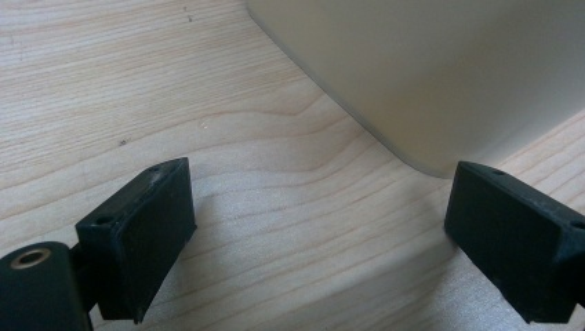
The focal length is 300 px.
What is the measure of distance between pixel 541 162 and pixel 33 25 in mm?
223

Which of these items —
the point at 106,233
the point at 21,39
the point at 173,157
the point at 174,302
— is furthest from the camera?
the point at 21,39

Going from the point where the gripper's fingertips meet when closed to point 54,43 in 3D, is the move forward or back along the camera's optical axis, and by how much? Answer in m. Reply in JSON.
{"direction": "forward", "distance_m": 0.020}

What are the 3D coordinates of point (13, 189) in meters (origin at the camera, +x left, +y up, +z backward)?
(0.097, -0.008, -0.103)

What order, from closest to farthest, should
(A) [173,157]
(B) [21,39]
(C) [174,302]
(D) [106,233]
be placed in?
(D) [106,233] → (C) [174,302] → (A) [173,157] → (B) [21,39]

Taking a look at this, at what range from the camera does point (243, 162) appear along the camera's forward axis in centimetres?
10.9

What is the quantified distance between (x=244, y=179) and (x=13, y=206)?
7.9cm

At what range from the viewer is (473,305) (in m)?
0.088

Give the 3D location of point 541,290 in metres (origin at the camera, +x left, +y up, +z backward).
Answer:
(-0.051, -0.026, -0.061)

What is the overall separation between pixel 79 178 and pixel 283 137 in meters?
0.074

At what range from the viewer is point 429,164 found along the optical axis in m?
0.102

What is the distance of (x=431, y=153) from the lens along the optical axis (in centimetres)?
9.7

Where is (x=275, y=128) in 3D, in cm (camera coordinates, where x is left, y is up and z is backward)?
(0.7, 1.4, -11.5)

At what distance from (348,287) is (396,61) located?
6.8 centimetres

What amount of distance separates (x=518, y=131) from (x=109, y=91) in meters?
0.142

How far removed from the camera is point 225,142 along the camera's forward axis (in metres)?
0.112

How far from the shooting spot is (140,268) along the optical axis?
0.065 metres

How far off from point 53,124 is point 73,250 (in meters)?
0.080

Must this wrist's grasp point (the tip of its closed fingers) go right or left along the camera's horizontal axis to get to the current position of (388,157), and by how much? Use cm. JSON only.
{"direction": "right", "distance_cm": 2.6}

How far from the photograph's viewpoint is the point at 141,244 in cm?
6.6

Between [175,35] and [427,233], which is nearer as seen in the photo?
[427,233]

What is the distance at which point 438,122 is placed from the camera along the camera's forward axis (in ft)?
0.281

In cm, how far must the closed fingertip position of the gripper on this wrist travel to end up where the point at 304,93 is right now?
3.9

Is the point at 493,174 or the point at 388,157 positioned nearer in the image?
the point at 493,174

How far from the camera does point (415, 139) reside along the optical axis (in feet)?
0.318

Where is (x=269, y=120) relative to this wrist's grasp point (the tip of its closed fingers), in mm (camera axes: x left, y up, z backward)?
(18, 25, -3)

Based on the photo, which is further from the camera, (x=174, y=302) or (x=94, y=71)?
(x=94, y=71)
